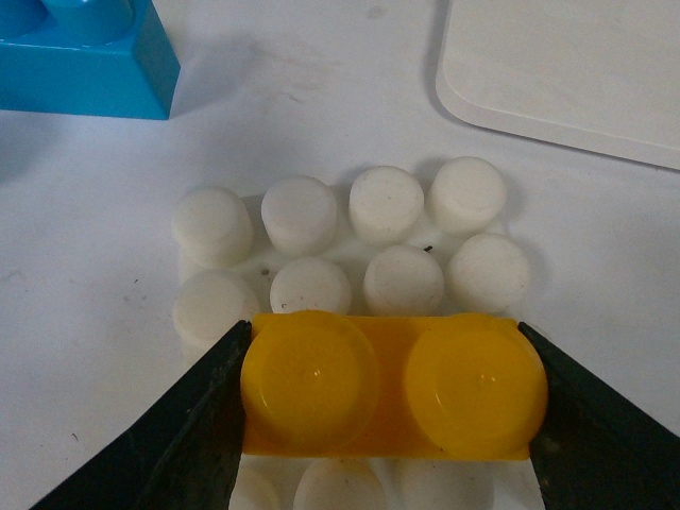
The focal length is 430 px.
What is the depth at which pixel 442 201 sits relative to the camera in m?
0.16

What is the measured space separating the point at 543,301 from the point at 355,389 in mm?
120

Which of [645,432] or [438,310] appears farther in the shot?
[438,310]

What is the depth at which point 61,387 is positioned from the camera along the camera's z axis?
14.7 cm

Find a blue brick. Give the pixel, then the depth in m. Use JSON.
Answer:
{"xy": [86, 64], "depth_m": 0.156}

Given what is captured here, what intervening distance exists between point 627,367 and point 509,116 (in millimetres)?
112

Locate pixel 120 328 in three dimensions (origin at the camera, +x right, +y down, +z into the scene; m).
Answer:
(-0.080, 0.025, 0.155)

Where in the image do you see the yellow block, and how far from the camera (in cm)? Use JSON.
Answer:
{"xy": [393, 389], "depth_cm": 8.6}

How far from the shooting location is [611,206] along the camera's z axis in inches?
7.31

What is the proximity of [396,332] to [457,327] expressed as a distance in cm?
1.5

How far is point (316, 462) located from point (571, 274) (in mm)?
125

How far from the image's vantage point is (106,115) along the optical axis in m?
0.18

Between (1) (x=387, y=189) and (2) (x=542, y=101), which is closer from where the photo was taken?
(1) (x=387, y=189)

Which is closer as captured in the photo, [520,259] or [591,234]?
[520,259]

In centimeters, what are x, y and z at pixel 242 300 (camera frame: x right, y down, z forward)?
(-3.1, 1.2, 13.6)

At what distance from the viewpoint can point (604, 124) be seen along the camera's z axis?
180mm

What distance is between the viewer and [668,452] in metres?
0.06

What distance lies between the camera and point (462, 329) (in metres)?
0.08

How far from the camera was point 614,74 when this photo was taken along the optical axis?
7.48 inches
